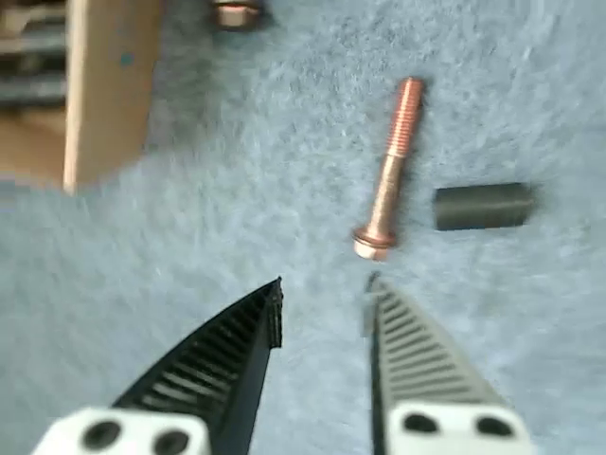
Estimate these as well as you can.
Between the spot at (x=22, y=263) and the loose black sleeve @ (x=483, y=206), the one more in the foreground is the loose black sleeve @ (x=483, y=206).
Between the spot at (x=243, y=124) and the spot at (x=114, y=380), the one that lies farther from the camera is the spot at (x=114, y=380).
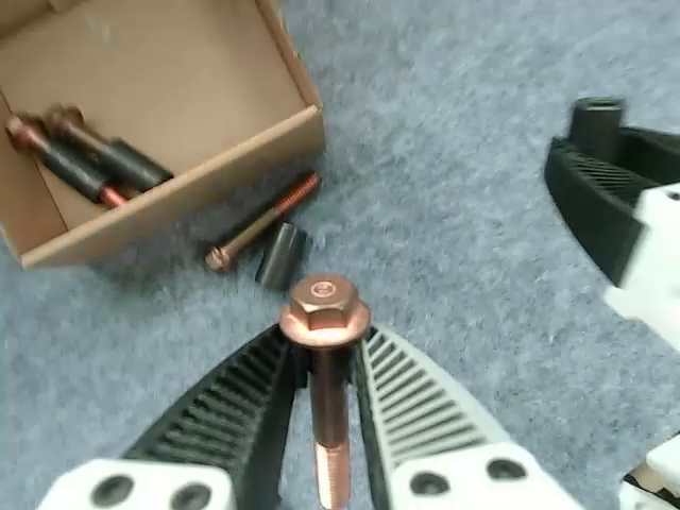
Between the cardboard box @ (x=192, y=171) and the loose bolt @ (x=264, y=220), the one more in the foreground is the cardboard box.
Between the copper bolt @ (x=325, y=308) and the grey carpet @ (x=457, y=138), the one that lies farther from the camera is the grey carpet.
